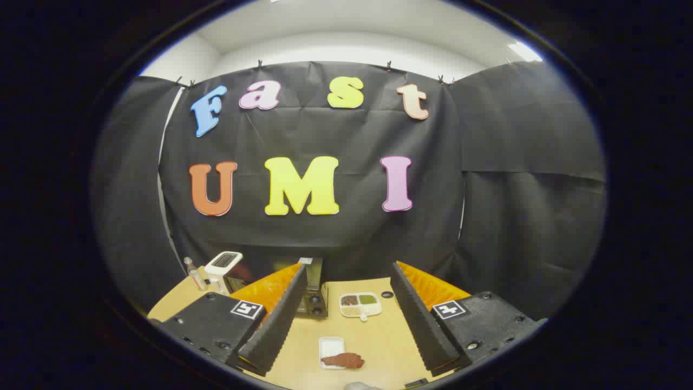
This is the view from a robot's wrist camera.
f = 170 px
Find the distance between the white divided dish at 360,305 and the camera. Tell me briefly. Close to 54.9 cm.
dist the small white appliance at 223,264 to the small black disc at 386,294? Tell me briefly. 70.6 cm
Camera-to-point 261,190 range? Tell me briefly. About 75.1 cm from the camera.
Which is nearer to us in this shot, the small black disc at 386,294 or point 313,98? Tell me briefly. the small black disc at 386,294
